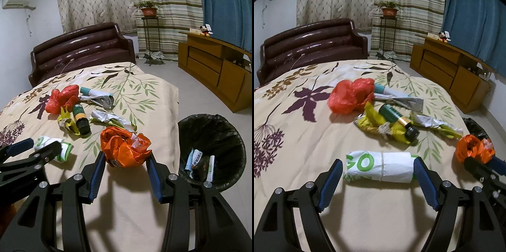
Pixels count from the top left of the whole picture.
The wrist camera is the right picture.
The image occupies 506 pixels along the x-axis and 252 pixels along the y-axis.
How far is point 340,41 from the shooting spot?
5.677ft

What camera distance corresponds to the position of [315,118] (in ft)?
0.594

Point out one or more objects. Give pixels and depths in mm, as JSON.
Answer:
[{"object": "brown sofa", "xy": [312, 46], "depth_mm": 1490}, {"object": "tube", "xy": [395, 95], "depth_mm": 227}, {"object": "wooden cabinet", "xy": [449, 69], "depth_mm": 1199}, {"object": "yellow wrapper", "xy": [370, 116], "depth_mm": 171}, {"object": "green bottle", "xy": [395, 118], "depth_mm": 168}, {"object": "silvery wrapper", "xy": [430, 122], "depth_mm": 176}]

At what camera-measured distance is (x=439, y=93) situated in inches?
10.26

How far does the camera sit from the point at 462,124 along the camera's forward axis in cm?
19.8

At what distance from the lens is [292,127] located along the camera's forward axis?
0.535 feet

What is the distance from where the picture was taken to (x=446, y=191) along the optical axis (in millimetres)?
63

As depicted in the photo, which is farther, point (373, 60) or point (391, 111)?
point (373, 60)

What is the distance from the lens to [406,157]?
0.120 meters

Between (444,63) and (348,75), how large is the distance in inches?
59.16

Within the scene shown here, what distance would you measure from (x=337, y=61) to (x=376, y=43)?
214.0 cm

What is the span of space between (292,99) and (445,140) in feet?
1.071

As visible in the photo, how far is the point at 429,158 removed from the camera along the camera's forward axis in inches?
5.84

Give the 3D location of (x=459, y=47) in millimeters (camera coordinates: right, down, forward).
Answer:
(1261, -1252, 1258)

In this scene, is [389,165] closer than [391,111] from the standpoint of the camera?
Yes

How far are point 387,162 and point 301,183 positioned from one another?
107mm

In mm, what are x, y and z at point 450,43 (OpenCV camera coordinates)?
(1041, -1223, 1191)

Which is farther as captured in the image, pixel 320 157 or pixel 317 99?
pixel 317 99
